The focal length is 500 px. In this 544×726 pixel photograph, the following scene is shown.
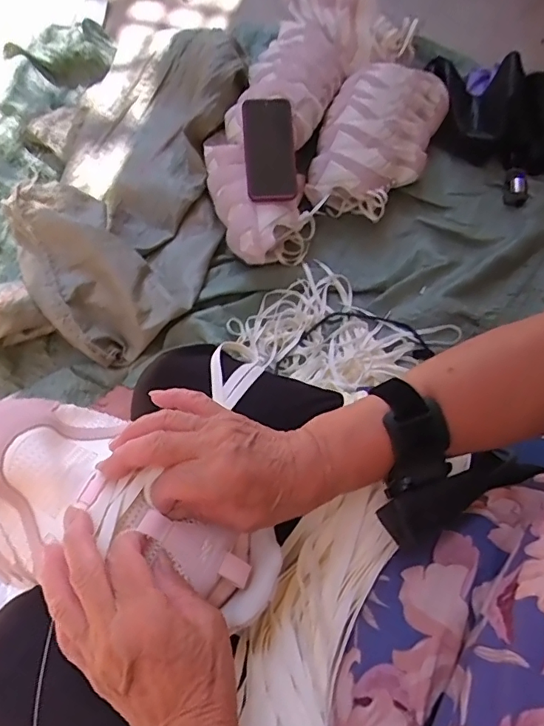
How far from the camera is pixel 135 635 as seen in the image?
243 mm

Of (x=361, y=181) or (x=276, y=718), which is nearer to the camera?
(x=276, y=718)

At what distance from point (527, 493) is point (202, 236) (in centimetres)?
69.2

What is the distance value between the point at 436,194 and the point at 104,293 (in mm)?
657

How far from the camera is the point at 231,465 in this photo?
0.941 ft

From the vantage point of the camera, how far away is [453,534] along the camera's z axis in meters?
0.324

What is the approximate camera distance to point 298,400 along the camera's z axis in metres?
0.397

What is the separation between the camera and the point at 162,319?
79.0 centimetres

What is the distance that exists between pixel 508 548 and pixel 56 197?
785 millimetres

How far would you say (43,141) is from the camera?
95.1cm

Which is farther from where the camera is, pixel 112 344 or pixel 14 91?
pixel 14 91

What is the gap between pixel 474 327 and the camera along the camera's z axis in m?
0.895

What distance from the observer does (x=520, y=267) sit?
91.3cm

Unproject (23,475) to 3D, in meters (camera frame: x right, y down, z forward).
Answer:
(-0.157, 0.071, 0.306)

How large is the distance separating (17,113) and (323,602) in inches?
43.55

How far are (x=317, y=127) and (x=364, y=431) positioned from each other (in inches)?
31.85

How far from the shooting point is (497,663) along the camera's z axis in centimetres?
22.8

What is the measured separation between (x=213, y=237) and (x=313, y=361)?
0.279 meters

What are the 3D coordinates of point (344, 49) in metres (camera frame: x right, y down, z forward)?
(0.143, -0.619, 1.011)

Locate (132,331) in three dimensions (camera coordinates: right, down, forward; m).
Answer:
(-0.223, -0.050, 0.791)

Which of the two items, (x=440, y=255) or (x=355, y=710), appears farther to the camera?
(x=440, y=255)

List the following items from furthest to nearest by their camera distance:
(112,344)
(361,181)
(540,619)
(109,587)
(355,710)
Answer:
1. (361,181)
2. (112,344)
3. (355,710)
4. (109,587)
5. (540,619)

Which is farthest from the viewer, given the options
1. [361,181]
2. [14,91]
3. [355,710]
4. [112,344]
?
[14,91]
